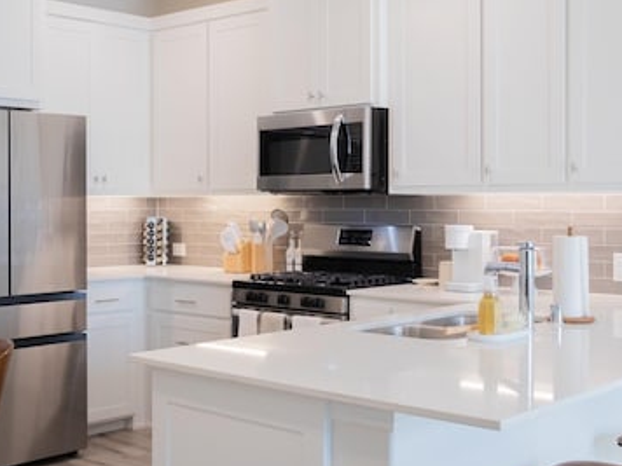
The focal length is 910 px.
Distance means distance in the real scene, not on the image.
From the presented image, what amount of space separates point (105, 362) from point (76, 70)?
5.51 ft

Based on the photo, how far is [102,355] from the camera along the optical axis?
501 centimetres

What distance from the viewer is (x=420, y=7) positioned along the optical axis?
14.1ft

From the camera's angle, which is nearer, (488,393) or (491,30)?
(488,393)

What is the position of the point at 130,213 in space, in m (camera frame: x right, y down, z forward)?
(-1.18, -0.13, 5.86)

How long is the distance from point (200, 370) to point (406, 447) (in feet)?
1.80

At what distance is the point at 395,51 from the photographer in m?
4.40

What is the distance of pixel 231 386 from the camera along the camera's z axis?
2.24 meters

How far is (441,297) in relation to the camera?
13.1 ft

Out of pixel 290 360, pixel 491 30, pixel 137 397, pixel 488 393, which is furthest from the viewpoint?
pixel 137 397

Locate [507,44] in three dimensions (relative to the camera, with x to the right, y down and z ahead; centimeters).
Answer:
(87, -83, 401)

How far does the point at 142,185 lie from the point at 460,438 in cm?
376

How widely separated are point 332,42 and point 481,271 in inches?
53.7

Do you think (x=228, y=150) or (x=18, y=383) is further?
(x=228, y=150)

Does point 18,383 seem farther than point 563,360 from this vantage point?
Yes

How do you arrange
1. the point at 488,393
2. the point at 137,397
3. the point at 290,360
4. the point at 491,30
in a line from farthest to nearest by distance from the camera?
the point at 137,397 → the point at 491,30 → the point at 290,360 → the point at 488,393

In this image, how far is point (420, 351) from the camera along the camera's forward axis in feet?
8.10

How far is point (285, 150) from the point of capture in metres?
4.77

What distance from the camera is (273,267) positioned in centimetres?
526

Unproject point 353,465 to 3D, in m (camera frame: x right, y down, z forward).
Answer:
(0.09, 0.51, 2.00)

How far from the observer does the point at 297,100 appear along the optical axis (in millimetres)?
4701

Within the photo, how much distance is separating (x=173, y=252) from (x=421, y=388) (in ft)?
13.5

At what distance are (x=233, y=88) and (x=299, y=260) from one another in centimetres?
106
